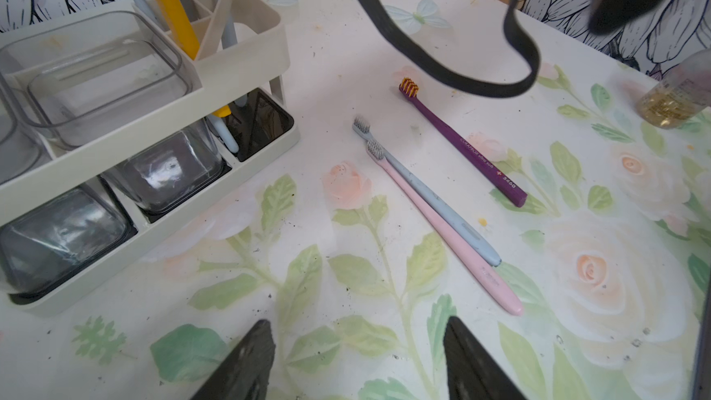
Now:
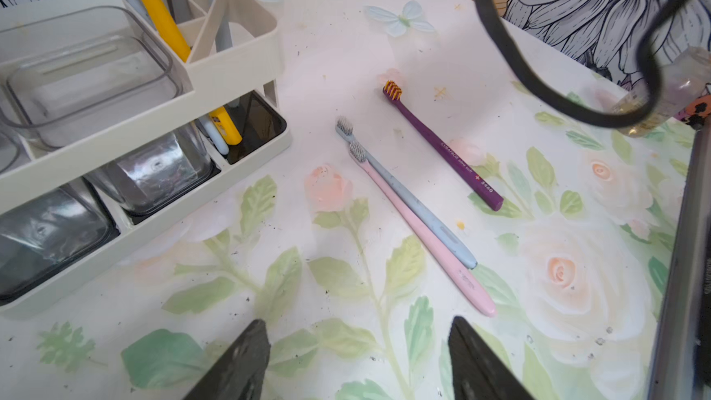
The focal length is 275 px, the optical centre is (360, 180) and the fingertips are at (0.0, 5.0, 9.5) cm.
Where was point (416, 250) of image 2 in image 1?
[437, 247]
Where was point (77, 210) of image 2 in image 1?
[97, 211]
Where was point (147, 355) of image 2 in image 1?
[174, 350]
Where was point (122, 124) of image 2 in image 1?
[136, 123]
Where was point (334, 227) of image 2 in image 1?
[353, 224]
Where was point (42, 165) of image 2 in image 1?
[61, 165]
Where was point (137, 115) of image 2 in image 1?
[147, 114]
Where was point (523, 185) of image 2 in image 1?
[547, 181]
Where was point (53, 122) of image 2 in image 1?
[71, 122]
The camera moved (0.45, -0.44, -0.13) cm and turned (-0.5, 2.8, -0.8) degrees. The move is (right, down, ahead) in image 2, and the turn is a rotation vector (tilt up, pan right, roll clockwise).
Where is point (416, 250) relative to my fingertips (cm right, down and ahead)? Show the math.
Same point in image 1: (437, 247)
Lens distortion: small
Corrected for the turn = (437, 247) rotated by (0.5, -2.8, 0.8) degrees = (422, 245)
Shift in x = 422 − 416 = 6 px, too small to triangulate
Estimated depth ≈ 24.0 cm
Right of the camera ≈ 4.9 cm
Down from the camera ≈ 5.7 cm
From the fingertips = (right, down, depth) − fingertips = (4.9, 5.7, 24.0) − (0.0, 5.0, 9.5) = (4.9, 0.7, 14.5) cm
Between the fingers? no
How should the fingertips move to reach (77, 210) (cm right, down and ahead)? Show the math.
Same point in image 1: (97, 211)
Lens distortion: small
Corrected for the turn = (97, 211) rotated by (0.5, -2.8, 0.8) degrees = (70, 206)
Shift in x = 70 − 77 = -7 px, too small to triangulate
Estimated depth ≈ 18.1 cm
Right of the camera = (x − centre x) × depth / focal length = (77 − 360) × 18.1 / 275 = -18.6 cm
Down from the camera = (y − centre y) × depth / focal length = (210 − 180) × 18.1 / 275 = 2.0 cm
From the fingertips = (right, down, depth) − fingertips = (-18.6, 2.0, 18.1) − (0.0, 5.0, 9.5) = (-18.6, -3.0, 8.6) cm
Between the fingers? no
